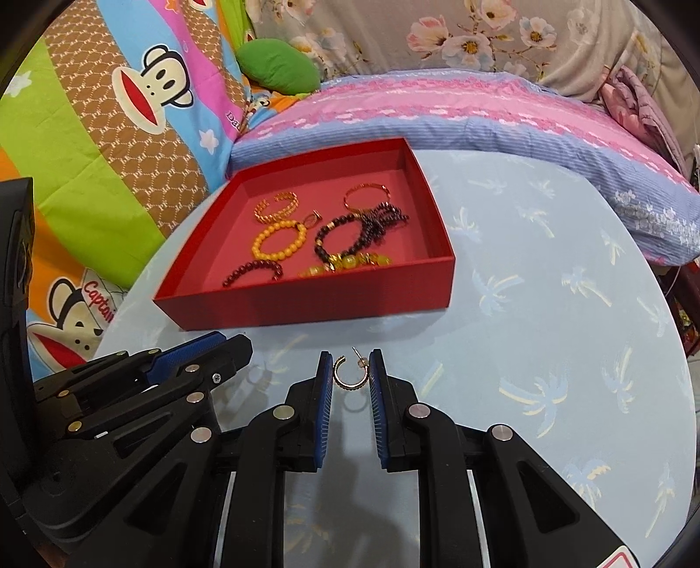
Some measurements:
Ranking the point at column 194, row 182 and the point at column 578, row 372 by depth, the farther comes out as the point at column 194, row 182.
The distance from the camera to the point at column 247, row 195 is 36.8 cm.
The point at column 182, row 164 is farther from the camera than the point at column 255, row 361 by 18.5 cm.
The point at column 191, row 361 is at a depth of 10.4 cm.
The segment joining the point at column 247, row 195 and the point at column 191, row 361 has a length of 32.9 cm.
